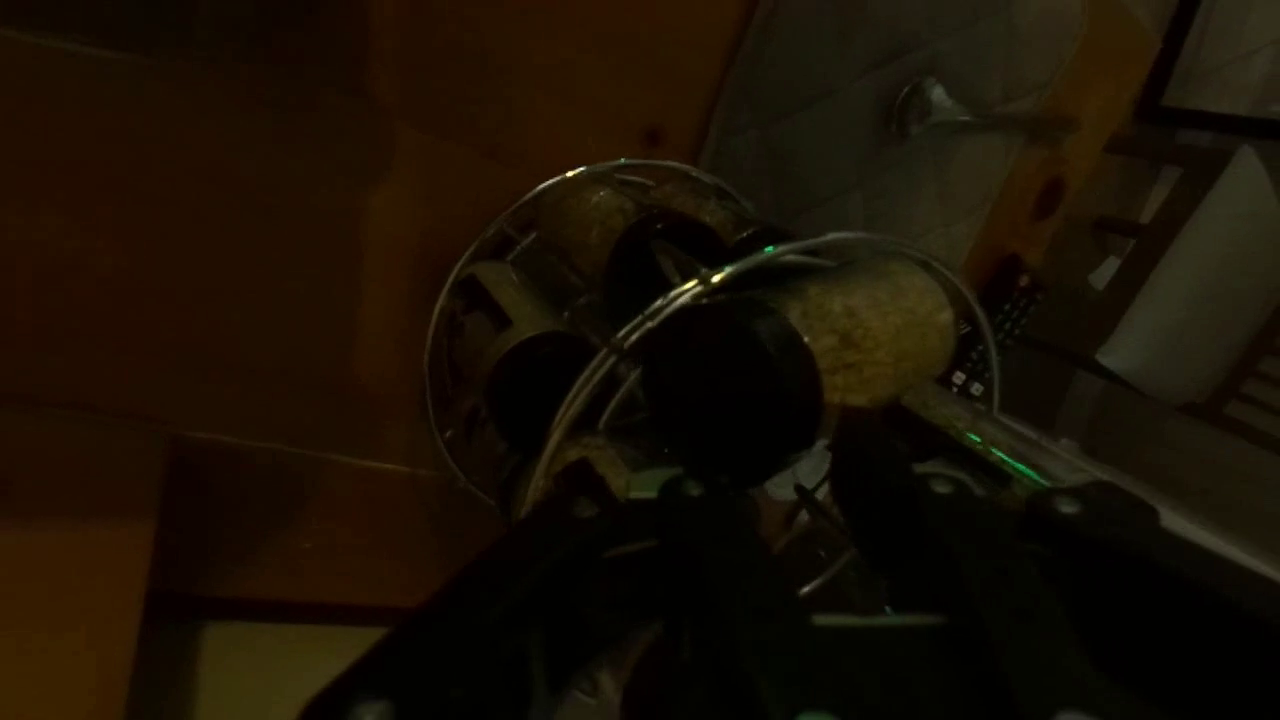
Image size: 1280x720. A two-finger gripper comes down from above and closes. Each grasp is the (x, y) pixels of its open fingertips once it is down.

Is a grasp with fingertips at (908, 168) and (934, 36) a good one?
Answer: Yes

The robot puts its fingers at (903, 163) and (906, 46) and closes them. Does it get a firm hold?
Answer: Yes

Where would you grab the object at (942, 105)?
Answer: [[919, 148], [925, 54]]

